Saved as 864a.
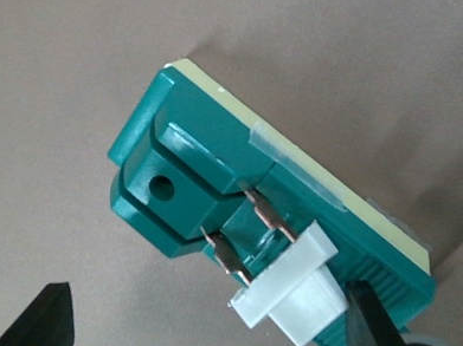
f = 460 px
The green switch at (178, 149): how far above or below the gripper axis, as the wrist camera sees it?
About 5.4 centimetres up.
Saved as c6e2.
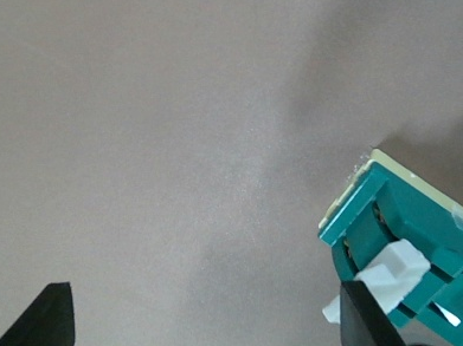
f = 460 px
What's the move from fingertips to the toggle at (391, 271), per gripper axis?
Travel 6.6 centimetres right, 0.5 centimetres up and 0.2 centimetres forward.
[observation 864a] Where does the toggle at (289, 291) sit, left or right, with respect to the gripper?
The answer is right.
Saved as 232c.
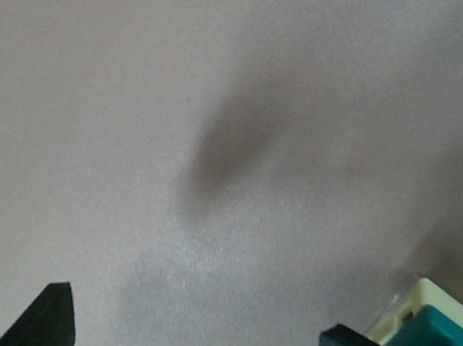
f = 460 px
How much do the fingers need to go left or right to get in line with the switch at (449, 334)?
My estimate is 7.4 centimetres right.
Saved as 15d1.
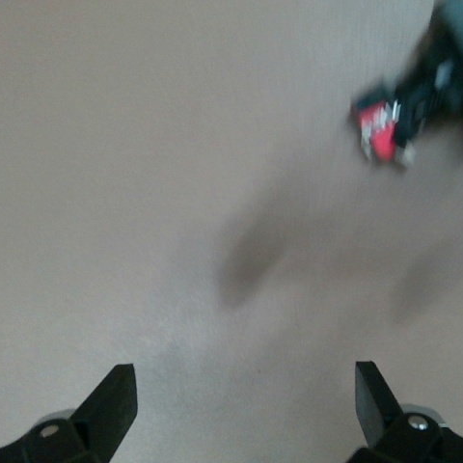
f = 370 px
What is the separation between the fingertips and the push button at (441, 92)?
13.8 centimetres in a straight line.
